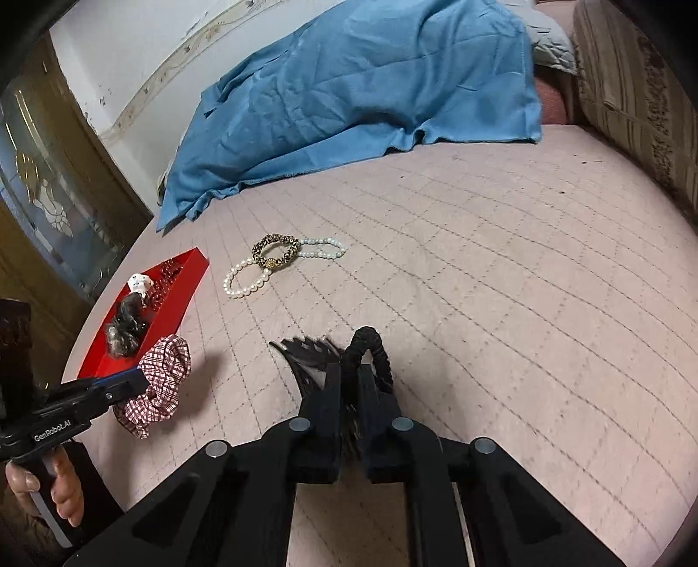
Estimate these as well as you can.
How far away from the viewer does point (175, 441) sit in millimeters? 189 mm
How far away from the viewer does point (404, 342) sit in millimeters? 185 mm
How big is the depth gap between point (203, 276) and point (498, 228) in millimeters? 142 mm
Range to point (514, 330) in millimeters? 155 mm
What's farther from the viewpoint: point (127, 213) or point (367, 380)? point (127, 213)
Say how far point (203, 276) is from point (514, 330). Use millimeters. 387 mm
